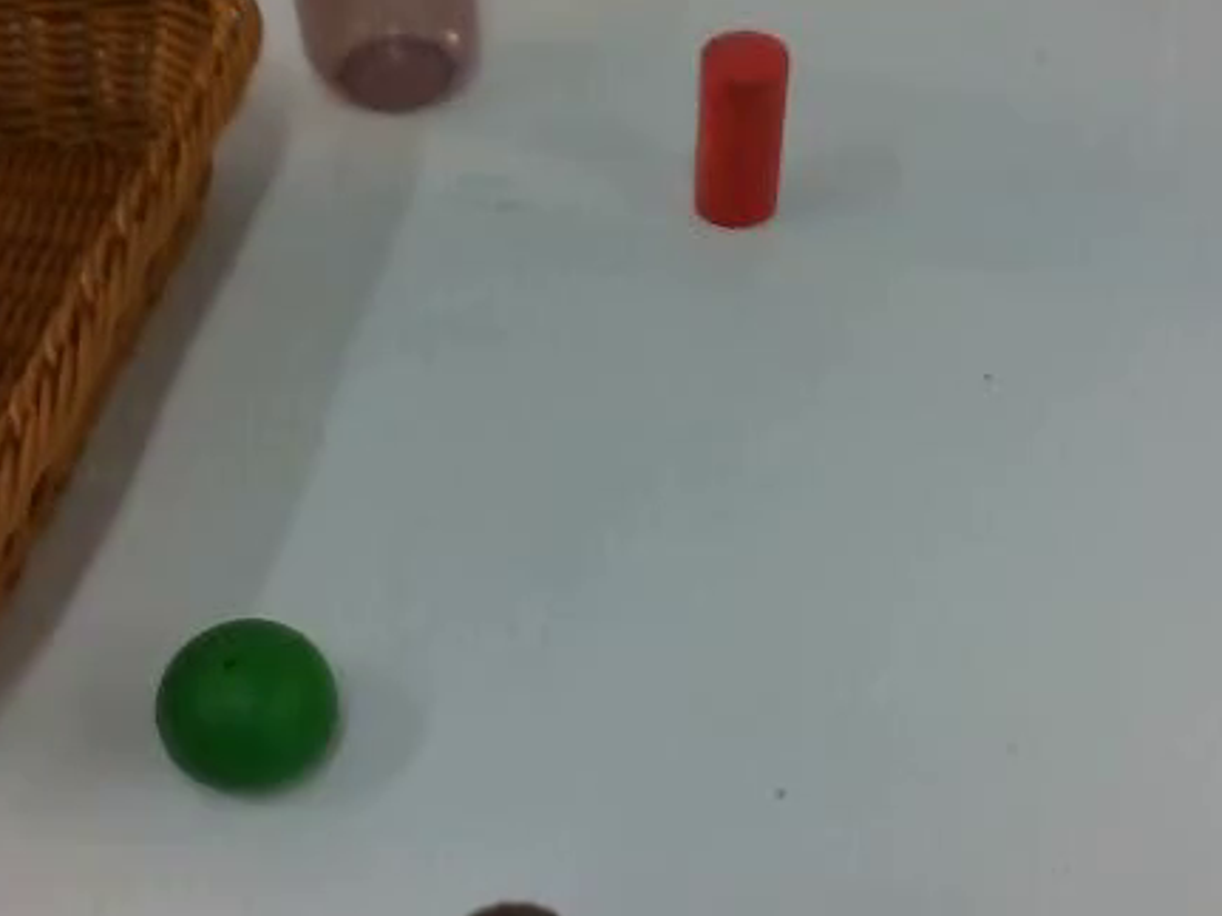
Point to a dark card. Not found.
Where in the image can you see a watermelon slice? Not found.
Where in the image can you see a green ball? (245, 704)
